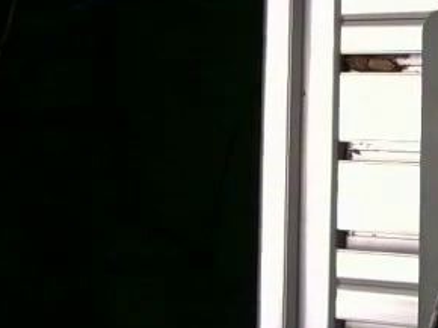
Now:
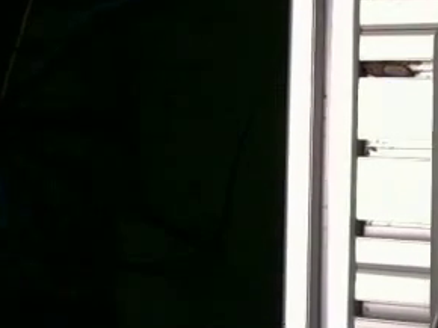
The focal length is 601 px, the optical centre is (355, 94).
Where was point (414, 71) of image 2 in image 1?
[401, 66]
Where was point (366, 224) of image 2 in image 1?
[348, 234]
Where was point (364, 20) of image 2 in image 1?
[346, 9]
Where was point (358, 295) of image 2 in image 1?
[339, 313]
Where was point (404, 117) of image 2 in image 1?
[390, 116]
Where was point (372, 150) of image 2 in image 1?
[355, 153]
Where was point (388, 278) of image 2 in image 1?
[372, 295]
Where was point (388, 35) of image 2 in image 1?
[373, 26]
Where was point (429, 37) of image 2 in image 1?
[418, 27]
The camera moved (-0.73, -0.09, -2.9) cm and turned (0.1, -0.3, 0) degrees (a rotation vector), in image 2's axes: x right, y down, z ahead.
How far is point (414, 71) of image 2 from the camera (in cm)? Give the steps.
In image 1: (401, 66)
Lens distortion: small
Without the rotation = (401, 66) rotated by (-0.1, 0.3, 0) degrees = (404, 67)
Shift in x = 404 − 414 = -10 px
Pixels from centre = 404 − 355 = 49 px
Depth = (focal length × move right − pixels from centre × move ahead) ÷ shift = (601 × (-0.73) − 49 × (-2.9)) ÷ (-10) = (-438.73 − (-142.1)) ÷ (-10) = -296.63 ÷ (-10) = 29.7 cm
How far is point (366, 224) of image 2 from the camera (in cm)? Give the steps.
In image 1: (348, 234)
Lens distortion: small
Without the rotation = (348, 234) rotated by (-0.1, 0.3, 0) degrees = (351, 235)
Shift in x = 351 − 366 = -15 px
Pixels from centre = 351 − 355 = -4 px
Depth = (focal length × move right − pixels from centre × move ahead) ÷ shift = (601 × (-0.73) − (-4) × (-2.9)) ÷ (-15) = (-438.73 − 11.6) ÷ (-15) = -450.33 ÷ (-15) = 30.0 cm
